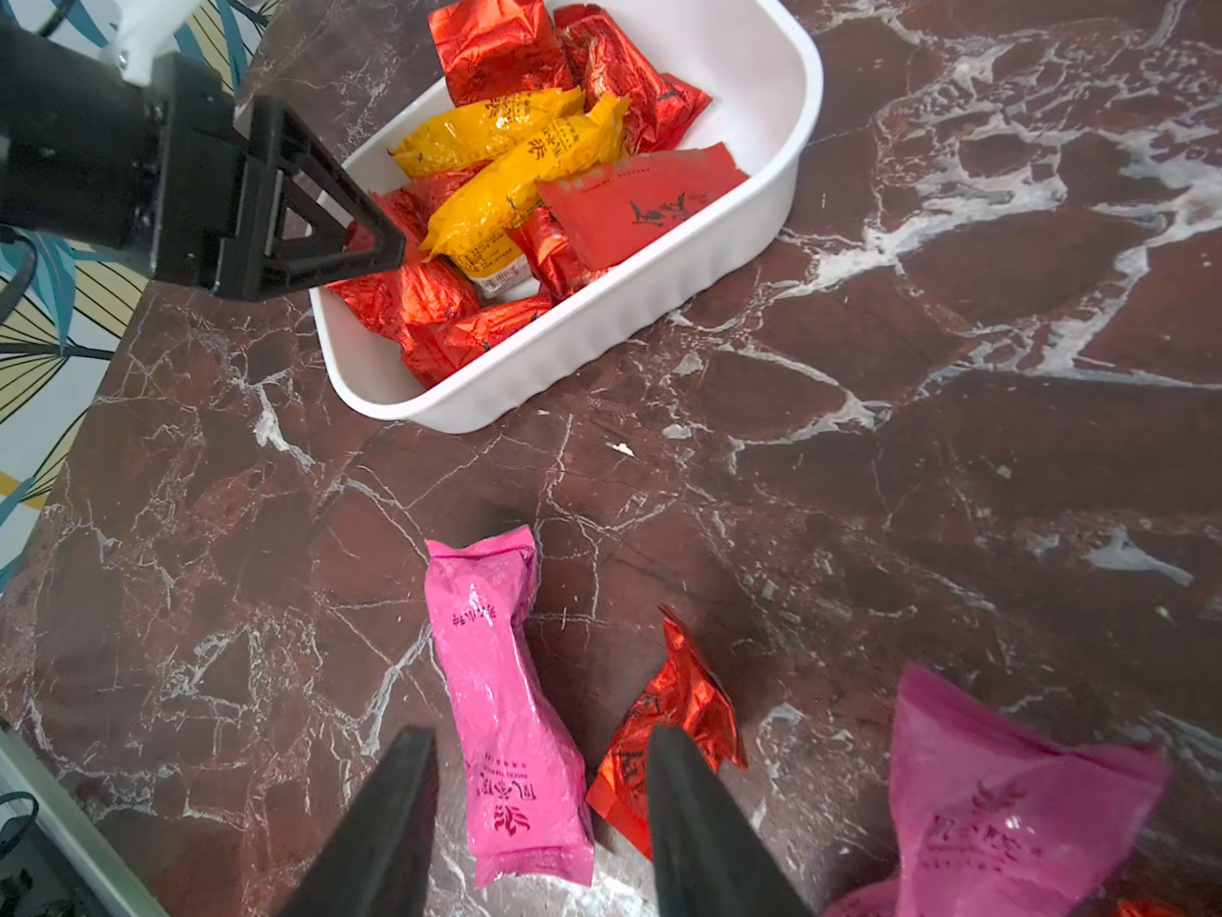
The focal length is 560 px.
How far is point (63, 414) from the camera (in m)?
0.520
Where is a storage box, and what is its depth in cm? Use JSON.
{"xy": [696, 10], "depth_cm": 27.5}
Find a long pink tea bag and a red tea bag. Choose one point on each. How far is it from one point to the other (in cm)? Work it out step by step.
Long pink tea bag: at (520, 755), depth ≈ 21.4 cm
Red tea bag: at (498, 44), depth ≈ 26.6 cm
Gap across the image ≈ 28.9 cm
Depth gap = 26.6 − 21.4 = 5.2 cm
Total distance = √(gap across the image² + depth gap²) = √(28.9² + 5.2²) = 29.4 cm
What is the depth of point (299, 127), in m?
0.198
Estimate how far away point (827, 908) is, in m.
0.192
